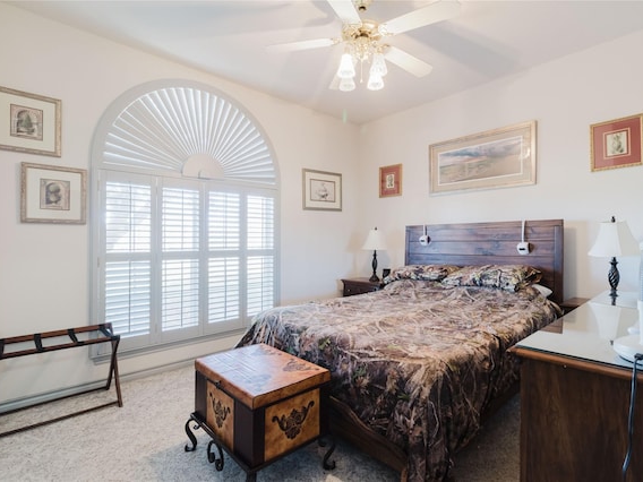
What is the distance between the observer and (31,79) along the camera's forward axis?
2606mm

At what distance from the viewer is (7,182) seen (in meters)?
2.52

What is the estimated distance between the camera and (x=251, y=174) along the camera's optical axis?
3.78m

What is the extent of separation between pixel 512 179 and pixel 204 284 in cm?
320

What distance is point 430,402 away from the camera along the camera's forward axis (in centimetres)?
144

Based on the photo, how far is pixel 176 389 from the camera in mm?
2842

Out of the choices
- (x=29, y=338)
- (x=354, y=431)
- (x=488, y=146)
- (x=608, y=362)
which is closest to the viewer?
(x=608, y=362)

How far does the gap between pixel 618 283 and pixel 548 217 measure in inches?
30.1

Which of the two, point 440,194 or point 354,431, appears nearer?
point 354,431

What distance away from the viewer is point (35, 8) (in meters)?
2.54

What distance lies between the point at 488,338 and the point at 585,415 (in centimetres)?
87

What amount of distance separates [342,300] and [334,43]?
75.8 inches

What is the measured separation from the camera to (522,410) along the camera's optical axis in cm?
110

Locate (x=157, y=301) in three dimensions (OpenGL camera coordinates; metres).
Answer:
(-1.46, -0.54, -3.16)

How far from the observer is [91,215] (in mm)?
2841

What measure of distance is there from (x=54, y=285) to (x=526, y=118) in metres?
4.30

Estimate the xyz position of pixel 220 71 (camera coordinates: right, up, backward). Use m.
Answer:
(-0.97, 1.63, -3.38)

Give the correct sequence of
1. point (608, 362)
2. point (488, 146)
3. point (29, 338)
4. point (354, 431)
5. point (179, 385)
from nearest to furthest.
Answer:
point (608, 362)
point (354, 431)
point (29, 338)
point (179, 385)
point (488, 146)

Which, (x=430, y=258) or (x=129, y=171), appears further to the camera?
(x=430, y=258)

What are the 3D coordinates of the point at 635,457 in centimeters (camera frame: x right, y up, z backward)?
(84, -58, -90)

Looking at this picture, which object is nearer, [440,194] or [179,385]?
[179,385]

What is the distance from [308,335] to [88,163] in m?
2.27

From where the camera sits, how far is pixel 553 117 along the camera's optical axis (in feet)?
10.2
